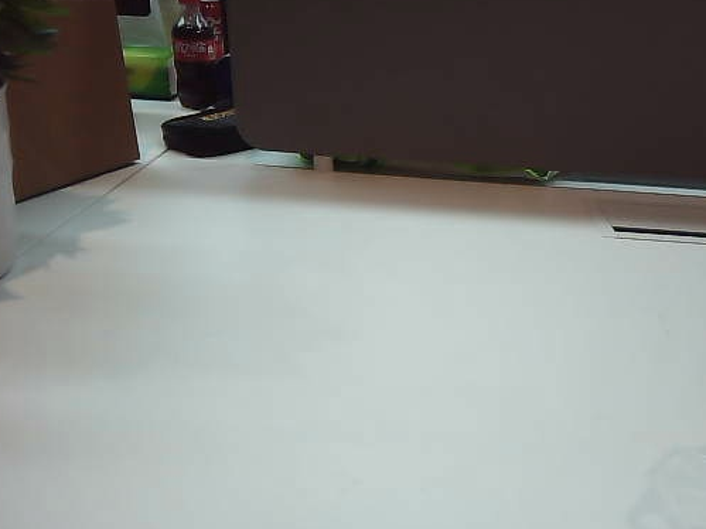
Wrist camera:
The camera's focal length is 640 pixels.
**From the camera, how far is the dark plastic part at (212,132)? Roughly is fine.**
784 millimeters

